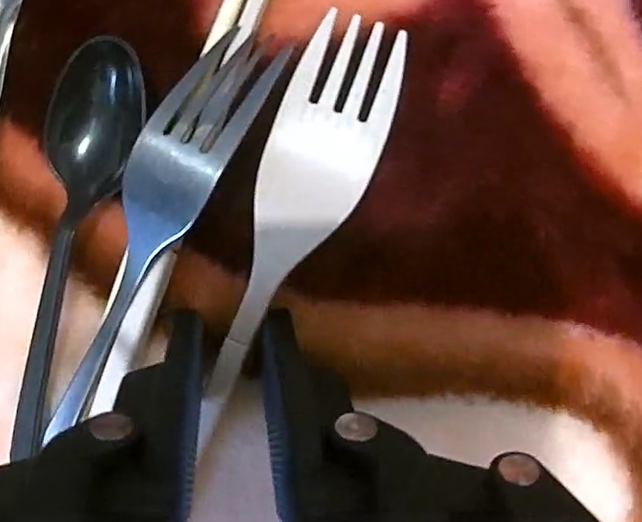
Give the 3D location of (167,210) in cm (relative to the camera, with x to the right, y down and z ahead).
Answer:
(-3.4, -1.1, 11.4)

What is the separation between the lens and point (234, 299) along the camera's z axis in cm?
12.6

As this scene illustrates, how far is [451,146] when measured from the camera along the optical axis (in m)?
0.125

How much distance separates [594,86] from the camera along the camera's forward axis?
0.124m

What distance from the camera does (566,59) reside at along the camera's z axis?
124 millimetres

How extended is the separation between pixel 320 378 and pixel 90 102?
8.3 cm

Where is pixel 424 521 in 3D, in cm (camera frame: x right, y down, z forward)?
(1.4, 3.4, 6.3)

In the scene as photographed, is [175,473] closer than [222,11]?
Yes

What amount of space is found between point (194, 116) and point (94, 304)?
0.054m

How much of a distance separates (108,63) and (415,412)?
0.111m

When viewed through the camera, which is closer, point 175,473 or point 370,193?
point 175,473

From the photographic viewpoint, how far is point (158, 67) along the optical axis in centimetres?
12.7

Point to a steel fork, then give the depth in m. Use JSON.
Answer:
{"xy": [183, 151], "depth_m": 0.113}

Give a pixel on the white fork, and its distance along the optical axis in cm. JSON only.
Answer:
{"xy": [314, 160], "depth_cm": 12.0}

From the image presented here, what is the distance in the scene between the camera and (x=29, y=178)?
12.8 cm

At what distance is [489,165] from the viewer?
4.90 inches

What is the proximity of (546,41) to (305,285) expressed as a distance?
0.088 meters

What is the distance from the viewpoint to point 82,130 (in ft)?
0.384
